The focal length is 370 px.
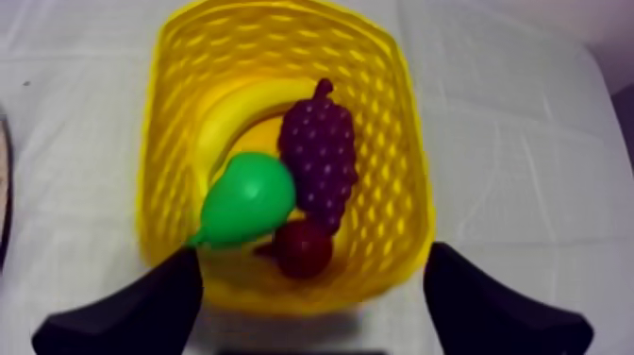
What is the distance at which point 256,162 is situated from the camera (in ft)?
0.825

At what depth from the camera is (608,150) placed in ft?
1.603

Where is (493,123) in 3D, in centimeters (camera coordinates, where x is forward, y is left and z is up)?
(40.9, -20.1, 6.8)

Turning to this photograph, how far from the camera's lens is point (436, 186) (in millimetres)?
356

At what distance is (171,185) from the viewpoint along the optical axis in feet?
0.739

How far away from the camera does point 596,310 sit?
376 mm

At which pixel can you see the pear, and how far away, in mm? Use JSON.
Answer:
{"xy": [246, 200], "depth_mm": 235}

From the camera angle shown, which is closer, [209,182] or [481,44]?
[209,182]

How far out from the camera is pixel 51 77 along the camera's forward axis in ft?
0.906

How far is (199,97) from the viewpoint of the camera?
0.922ft

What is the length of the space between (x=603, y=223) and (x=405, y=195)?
0.395 meters

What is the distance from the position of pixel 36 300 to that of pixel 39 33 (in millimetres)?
275

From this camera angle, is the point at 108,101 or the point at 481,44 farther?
the point at 481,44

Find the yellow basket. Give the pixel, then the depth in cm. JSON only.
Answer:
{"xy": [397, 123], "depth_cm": 27.0}

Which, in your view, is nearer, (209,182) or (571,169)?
(209,182)

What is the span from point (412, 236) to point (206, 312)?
16.5 cm

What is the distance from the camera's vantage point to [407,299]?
0.309m

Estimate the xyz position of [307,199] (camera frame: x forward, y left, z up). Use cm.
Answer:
(28.3, 1.6, -1.6)

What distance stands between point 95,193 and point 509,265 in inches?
16.07
